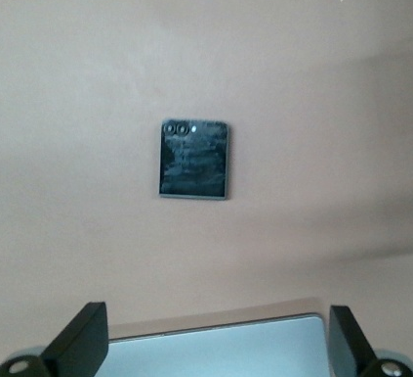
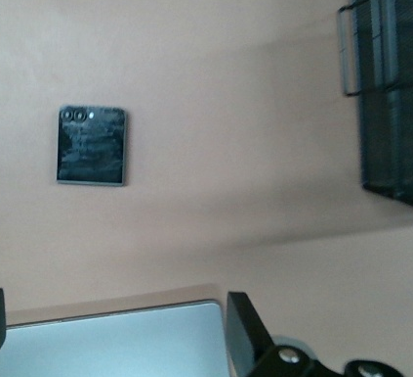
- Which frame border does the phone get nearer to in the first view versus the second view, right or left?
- right
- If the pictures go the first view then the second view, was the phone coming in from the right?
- yes
